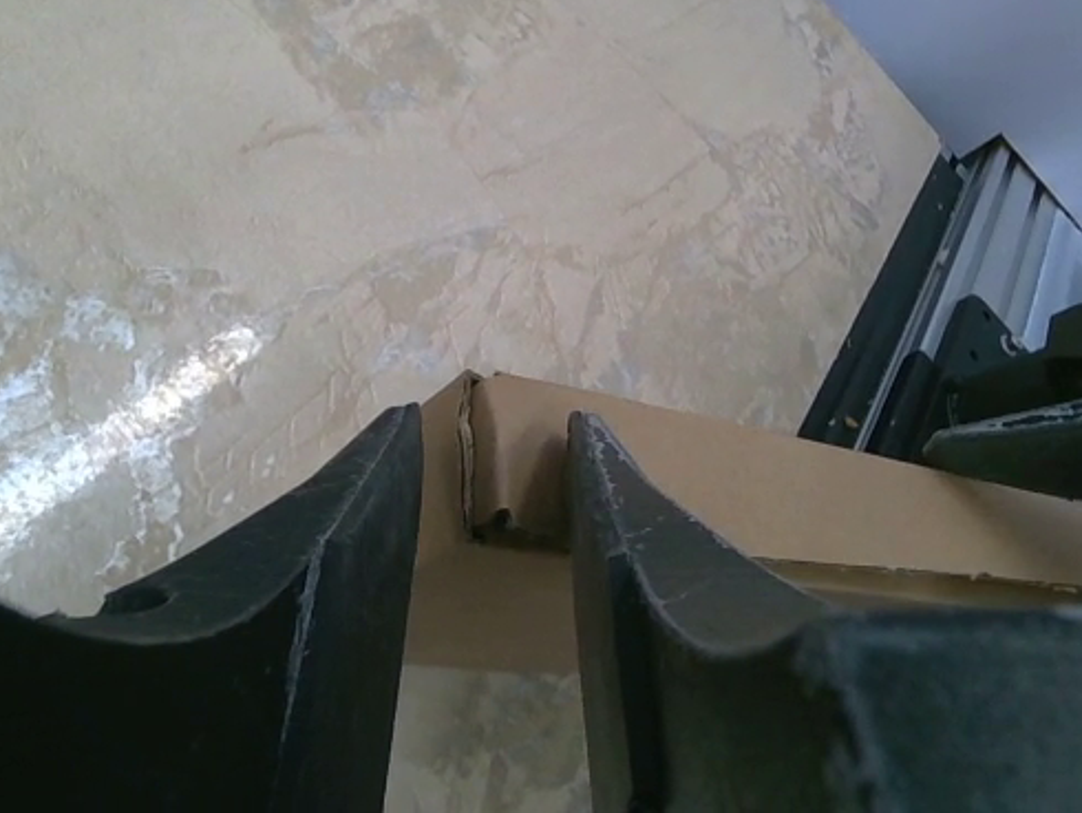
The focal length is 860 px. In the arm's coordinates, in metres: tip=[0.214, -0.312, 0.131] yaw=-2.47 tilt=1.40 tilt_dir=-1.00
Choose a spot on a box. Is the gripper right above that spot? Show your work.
Box: pixel (866, 531)
Going straight down, the gripper lands at: (492, 432)
Offset right in the image ≈ 0.081 m
Offset up in the image ≈ -0.008 m
Image right, in the arm's axes = (cos(yaw), sin(yaw)) = (cos(-2.47), sin(-2.47)) = (-0.783, -0.622)
Image up, in the arm's axes = (-sin(yaw), cos(yaw)) = (0.622, -0.783)
Move = offset right * image right + offset up * image up = 0.081 * (-0.783, -0.622) + (-0.008) * (0.622, -0.783) = (-0.068, -0.044) m
Target = tip + move = (0.214, -0.312) + (-0.068, -0.044) = (0.146, -0.356) m
Length of the move = sqrt((-0.068)^2 + (-0.044)^2) = 0.081 m
Lined up (within 0.02 m)? 0.081 >= 0.02, so no
